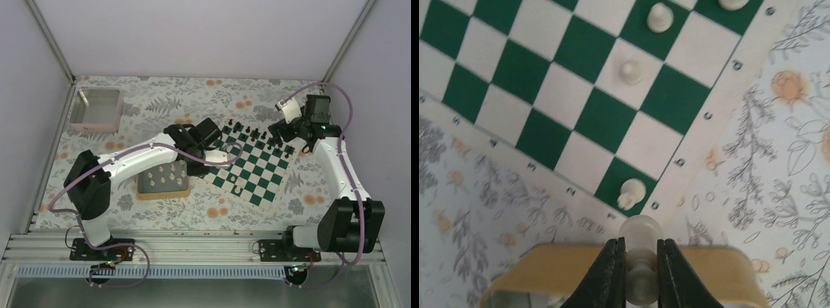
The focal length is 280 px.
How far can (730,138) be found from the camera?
18.9 centimetres

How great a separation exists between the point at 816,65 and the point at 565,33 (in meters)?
0.170

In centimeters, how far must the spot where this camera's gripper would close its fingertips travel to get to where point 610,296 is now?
3.7

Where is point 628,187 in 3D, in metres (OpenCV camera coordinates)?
(0.003, 0.024, 0.203)

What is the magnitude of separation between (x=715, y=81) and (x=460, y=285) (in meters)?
0.284

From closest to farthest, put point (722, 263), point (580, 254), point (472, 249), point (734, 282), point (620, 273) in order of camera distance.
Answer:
point (620, 273) → point (734, 282) → point (722, 263) → point (580, 254) → point (472, 249)

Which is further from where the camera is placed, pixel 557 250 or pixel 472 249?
pixel 472 249

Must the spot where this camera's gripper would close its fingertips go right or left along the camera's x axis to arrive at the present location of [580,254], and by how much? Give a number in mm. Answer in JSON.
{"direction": "left", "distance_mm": 39}

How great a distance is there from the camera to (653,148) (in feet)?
0.656

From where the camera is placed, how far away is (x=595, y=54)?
0.198m

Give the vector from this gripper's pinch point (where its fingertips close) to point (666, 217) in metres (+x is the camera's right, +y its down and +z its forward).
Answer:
(0.026, 0.013, 0.111)

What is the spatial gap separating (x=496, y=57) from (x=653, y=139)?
0.136 meters

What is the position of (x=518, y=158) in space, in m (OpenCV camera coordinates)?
(-0.084, 0.004, 0.225)

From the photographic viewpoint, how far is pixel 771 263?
0.641 feet

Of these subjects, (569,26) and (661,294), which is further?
(569,26)

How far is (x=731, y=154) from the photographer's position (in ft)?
0.624

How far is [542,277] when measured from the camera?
18.7 centimetres

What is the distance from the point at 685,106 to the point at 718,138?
0.104 ft

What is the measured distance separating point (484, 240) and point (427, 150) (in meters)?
0.092

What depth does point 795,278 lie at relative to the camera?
19.3cm

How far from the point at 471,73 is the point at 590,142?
0.110m

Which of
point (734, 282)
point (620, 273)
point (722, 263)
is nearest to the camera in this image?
point (620, 273)

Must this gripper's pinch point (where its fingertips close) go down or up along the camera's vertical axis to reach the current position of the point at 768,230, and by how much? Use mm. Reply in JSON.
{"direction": "down", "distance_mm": 20}

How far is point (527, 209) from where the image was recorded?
23.3cm

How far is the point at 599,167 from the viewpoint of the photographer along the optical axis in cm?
21.1

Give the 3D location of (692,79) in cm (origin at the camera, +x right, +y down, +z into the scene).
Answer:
(4.7, -5.1, 18.7)
